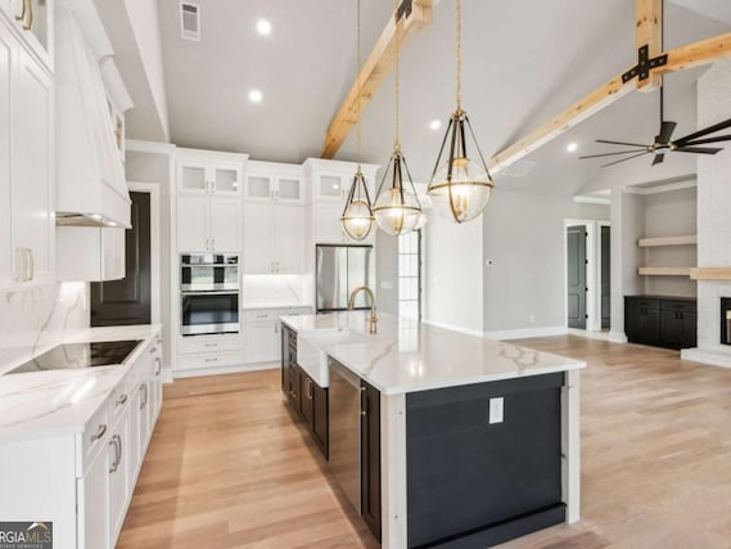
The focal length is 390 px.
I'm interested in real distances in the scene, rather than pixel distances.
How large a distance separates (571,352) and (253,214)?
5611 millimetres

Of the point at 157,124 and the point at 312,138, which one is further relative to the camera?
the point at 312,138

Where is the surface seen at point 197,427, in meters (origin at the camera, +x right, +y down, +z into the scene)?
(-1.58, 1.44, 3.72)

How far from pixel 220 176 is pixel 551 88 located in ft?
16.8

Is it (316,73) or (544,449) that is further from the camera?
(316,73)

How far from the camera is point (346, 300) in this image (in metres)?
5.88

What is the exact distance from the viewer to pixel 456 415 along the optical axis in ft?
6.28

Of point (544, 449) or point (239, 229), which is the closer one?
point (544, 449)

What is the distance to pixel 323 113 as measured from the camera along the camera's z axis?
18.3 ft

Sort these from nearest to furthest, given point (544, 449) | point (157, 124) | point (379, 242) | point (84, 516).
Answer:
point (84, 516)
point (544, 449)
point (157, 124)
point (379, 242)

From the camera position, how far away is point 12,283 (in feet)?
5.35

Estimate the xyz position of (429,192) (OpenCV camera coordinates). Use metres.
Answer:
(0.41, -0.52, 2.45)

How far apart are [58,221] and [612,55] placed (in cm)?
687

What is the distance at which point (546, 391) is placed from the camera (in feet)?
6.91

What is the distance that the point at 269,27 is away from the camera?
4.37 m

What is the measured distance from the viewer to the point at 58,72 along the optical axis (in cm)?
228

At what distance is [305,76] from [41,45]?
11.3 ft

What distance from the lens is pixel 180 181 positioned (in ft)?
17.3

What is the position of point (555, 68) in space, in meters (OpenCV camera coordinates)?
(2.77, -2.99, 5.52)

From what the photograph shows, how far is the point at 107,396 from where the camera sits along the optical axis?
1815 mm

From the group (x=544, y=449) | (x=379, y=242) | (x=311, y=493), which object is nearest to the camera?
(x=544, y=449)

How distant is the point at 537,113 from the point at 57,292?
266 inches

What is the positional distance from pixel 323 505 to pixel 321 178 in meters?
4.50
